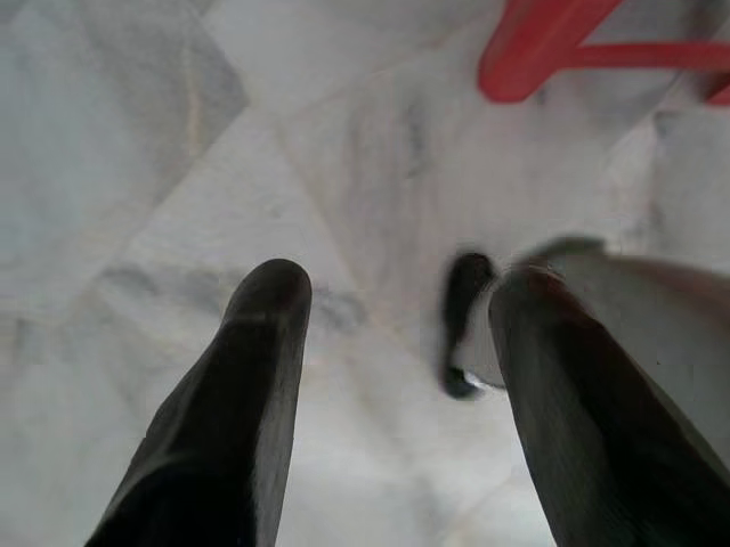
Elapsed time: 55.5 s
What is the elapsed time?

55.5 s

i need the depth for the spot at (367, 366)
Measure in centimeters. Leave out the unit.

66.4

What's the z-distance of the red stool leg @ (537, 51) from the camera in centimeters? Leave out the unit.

47.4

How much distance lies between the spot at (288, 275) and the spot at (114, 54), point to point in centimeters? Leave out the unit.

72.1

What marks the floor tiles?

Grey marble-like veining

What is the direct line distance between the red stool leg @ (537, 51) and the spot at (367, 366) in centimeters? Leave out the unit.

44.5

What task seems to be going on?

Possibly reaching for or handling the pale object; it's unclear

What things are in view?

Two dark gripper fingers, red legs with a crossbar, a pale object with dark parts, floor tiles

